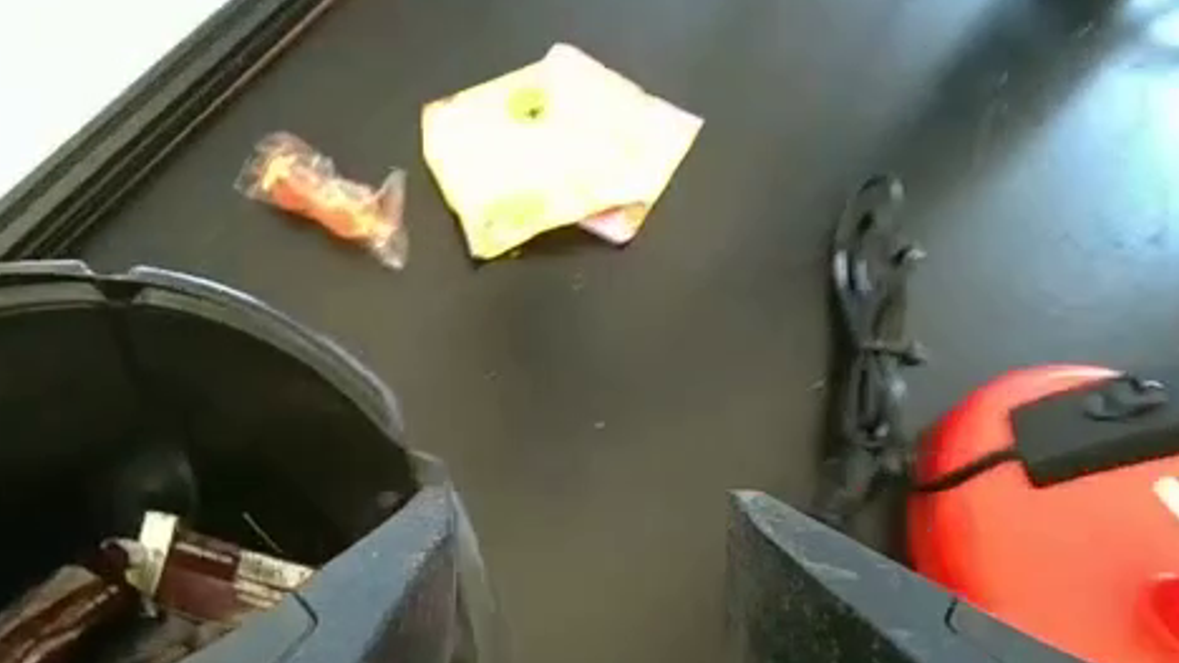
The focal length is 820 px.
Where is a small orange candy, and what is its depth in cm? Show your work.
Pixel: (328, 187)
Edge pixels: (256, 150), (404, 224)
Span in the image = sqrt((404 - 256)**2 + (224 - 150)**2) = 165 px
Physical span ~ 7.3 cm
Distance = focal length * physical span / span in the image = 820 * 7.3 / 165 = 36.3 cm
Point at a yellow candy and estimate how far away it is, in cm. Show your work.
Pixel: (560, 149)
Edge pixels: (529, 67), (610, 241)
Span in the image = sqrt((610 - 529)**2 + (241 - 67)**2) = 192 px
Physical span ~ 8.7 cm
Distance = focal length * physical span / span in the image = 820 * 8.7 / 192 = 37.2 cm
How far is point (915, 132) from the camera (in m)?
0.404
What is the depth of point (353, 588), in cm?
7.5
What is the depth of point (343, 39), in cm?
38.5
